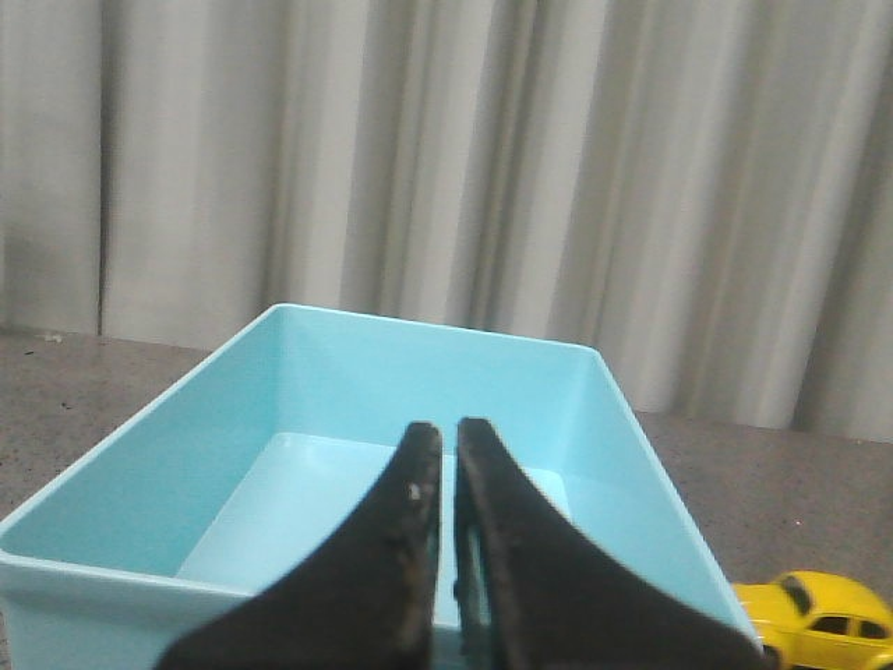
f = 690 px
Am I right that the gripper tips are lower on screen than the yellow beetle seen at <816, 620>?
No.
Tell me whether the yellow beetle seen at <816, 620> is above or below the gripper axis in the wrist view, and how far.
Move 0.187 m down.
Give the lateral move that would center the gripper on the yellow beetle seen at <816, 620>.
That's 0.181 m right.
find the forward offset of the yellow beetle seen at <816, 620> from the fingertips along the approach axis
0.161 m in the pointing direction.
